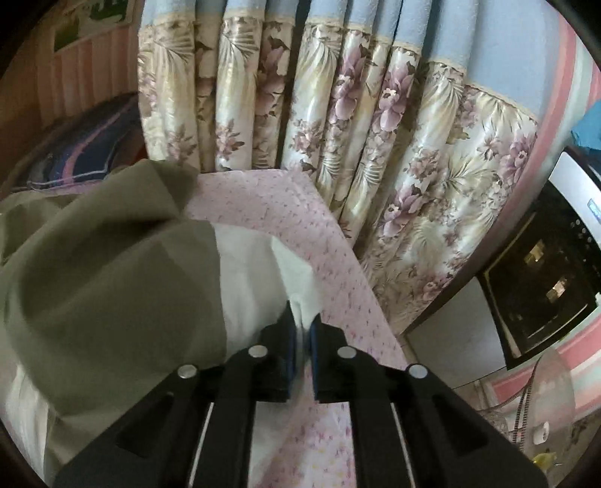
Looking through the camera, the spot at x=295, y=103 is about 11.4in away.
The spot at x=459, y=315 appears at a camera distance of 25.6in.
Of the spot at x=472, y=350 and the spot at x=320, y=48, nearest the camera position is the spot at x=320, y=48.
The spot at x=320, y=48 and the spot at x=444, y=283 sit about 22.0in from each other.
Between the spot at x=444, y=283 and the spot at x=236, y=147, the greater distance from the camera belongs to the spot at x=444, y=283.
The camera's distance to the spot at x=414, y=234 comes out to 21.8in.
